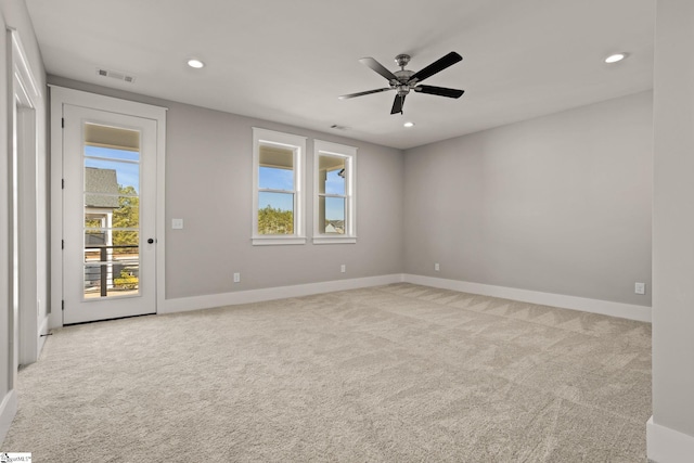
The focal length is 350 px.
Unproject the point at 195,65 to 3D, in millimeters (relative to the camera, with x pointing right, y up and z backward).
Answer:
(-1527, 1674, -3580)

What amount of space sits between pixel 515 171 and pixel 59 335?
20.0 feet

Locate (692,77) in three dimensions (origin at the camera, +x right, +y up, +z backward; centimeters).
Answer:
(151, 67, -155)

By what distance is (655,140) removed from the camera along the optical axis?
1.67 m

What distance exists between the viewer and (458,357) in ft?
9.71

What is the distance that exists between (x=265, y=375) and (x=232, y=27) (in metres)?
2.78

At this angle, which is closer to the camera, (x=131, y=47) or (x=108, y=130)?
(x=131, y=47)

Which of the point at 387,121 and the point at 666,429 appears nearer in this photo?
the point at 666,429

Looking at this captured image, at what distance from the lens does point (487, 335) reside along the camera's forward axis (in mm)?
3574

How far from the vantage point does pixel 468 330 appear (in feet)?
12.4

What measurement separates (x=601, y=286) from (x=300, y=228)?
4281 millimetres

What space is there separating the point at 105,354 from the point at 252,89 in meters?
3.13

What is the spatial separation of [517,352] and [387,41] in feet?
9.65

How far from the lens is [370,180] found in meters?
6.75

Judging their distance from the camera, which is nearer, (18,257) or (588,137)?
(18,257)

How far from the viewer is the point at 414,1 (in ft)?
8.48

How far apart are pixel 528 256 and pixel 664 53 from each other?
401 centimetres

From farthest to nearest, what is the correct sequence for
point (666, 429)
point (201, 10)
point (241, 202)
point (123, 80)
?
point (241, 202), point (123, 80), point (201, 10), point (666, 429)

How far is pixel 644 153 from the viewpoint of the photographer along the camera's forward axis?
420 cm

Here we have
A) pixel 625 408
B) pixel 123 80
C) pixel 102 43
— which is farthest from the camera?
pixel 123 80

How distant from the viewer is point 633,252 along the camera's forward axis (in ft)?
14.0

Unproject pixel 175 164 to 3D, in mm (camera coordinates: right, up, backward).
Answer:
(-2226, 871, -4594)

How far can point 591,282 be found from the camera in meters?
4.62
